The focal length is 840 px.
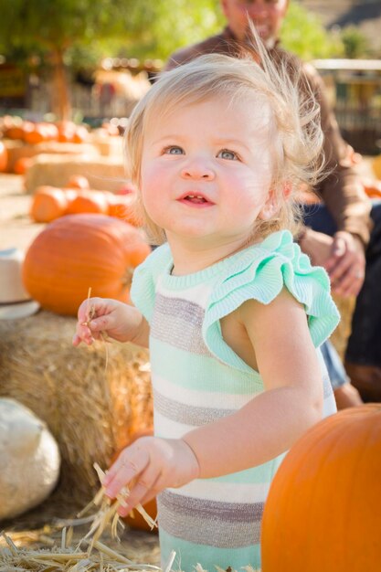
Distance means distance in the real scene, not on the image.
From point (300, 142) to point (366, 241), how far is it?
64.7 inches

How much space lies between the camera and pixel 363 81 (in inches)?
1178

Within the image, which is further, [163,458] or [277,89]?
[277,89]

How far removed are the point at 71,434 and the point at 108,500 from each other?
204cm

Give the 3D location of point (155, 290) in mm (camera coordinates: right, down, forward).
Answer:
(-76, 9, 1853)

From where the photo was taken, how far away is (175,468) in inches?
45.9

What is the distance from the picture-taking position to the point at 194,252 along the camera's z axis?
167 cm

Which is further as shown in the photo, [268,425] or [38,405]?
[38,405]

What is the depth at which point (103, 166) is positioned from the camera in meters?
10.6

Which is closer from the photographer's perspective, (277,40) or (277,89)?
(277,89)

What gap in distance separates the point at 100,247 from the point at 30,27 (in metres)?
17.8

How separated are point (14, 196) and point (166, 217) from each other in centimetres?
914

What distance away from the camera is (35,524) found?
9.41 ft

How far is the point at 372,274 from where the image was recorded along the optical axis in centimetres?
363

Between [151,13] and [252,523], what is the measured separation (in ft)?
67.4

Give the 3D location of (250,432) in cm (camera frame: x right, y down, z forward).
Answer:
(9, 22, 127)

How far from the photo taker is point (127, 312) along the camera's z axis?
73.0 inches

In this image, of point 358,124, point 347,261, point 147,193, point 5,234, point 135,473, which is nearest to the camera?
point 135,473

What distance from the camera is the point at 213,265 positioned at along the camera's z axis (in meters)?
1.64

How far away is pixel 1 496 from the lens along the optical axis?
2.78 metres

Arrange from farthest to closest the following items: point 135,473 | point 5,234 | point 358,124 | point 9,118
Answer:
1. point 358,124
2. point 9,118
3. point 5,234
4. point 135,473

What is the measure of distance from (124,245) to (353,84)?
30.7m

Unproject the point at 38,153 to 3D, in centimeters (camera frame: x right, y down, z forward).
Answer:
(-251, -220, 1391)
